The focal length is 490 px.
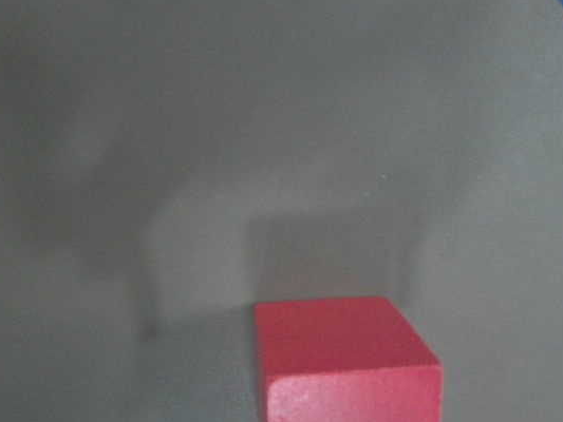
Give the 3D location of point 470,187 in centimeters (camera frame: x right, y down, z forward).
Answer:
(7.0, -0.9, 18.2)

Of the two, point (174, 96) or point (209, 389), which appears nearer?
point (174, 96)

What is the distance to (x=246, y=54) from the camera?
0.163 metres

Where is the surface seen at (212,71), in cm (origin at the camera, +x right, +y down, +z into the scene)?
(-2.3, -4.7, 16.3)

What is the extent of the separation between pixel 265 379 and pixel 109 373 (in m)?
0.077

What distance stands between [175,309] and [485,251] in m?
0.119

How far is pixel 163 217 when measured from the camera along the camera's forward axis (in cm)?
17.3

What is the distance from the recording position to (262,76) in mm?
165

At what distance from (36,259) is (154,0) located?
9.7 cm

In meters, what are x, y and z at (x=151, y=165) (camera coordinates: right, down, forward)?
(-0.045, -0.016, 0.168)

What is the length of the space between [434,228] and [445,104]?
1.79 inches

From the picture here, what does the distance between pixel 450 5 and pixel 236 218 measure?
10.4 cm

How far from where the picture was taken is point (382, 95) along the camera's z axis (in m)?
0.171

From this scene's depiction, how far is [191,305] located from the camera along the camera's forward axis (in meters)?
0.181

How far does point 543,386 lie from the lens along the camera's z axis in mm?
205

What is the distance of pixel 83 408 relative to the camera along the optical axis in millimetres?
186

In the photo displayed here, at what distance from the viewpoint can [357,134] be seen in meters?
0.173

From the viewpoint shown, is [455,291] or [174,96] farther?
[455,291]

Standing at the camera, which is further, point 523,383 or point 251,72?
point 523,383

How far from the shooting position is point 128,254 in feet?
0.571
